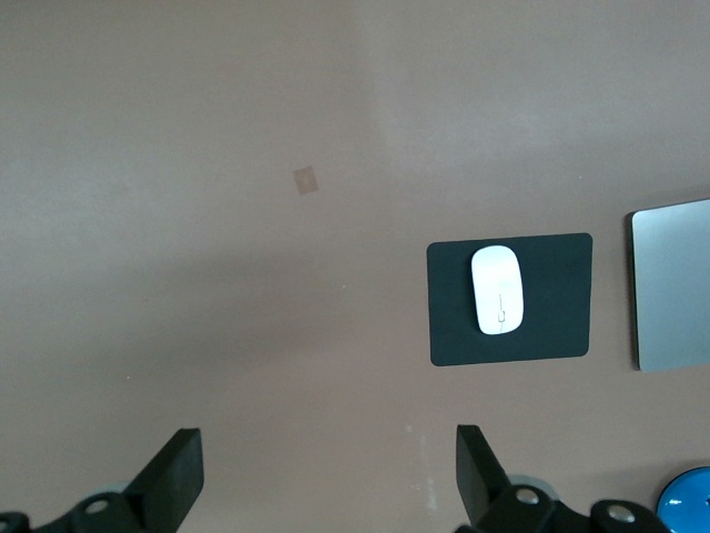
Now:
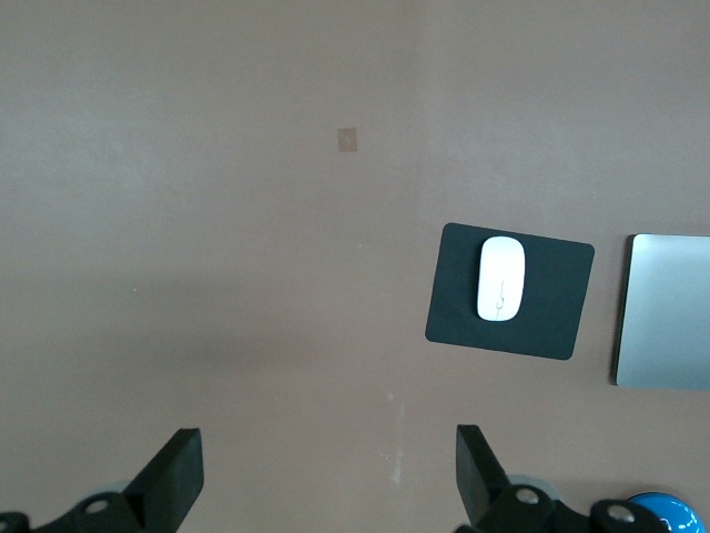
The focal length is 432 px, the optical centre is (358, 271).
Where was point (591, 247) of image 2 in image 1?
[588, 235]
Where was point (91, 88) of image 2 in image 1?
[31, 187]
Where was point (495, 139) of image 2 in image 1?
[462, 145]
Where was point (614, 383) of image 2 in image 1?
[637, 369]
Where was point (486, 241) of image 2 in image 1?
[474, 254]
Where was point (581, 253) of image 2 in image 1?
[578, 244]
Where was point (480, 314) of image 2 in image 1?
[484, 330]
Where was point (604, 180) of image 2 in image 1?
[588, 162]
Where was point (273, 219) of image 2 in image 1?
[249, 279]
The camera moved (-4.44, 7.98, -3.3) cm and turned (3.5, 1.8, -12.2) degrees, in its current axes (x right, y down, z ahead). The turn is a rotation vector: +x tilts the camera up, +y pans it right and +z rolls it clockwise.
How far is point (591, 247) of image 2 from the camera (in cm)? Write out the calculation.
Same point in image 1: (588, 235)
Lens distortion: small
Corrected for the turn = (588, 235) rotated by (-3.5, -1.8, 12.2) degrees = (571, 309)
Parallax in y = 309 - 247 = 62 px
Pixels from centre = 309 - 271 = 38 px
Depth = (focal length * move down - pixels from centre * move ahead) / parallax = (432 * 7.98 - 38 * (-3.3)) / 62 = (3447.36 - (-125.4)) / 62 = 3572.76 / 62 = 57.6 cm
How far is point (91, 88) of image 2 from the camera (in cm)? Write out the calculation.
Same point in image 1: (31, 187)
Lens distortion: small
Corrected for the turn = (31, 187) rotated by (-3.5, -1.8, 12.2) degrees = (37, 143)
Parallax in y = 143 - 88 = 55 px
Pixels from centre = 143 - 271 = -128 px
Depth = (focal length * move down - pixels from centre * move ahead) / parallax = (432 * 7.98 - (-128) * (-3.3)) / 55 = (3447.36 - 422.4) / 55 = 3024.96 / 55 = 55.0 cm
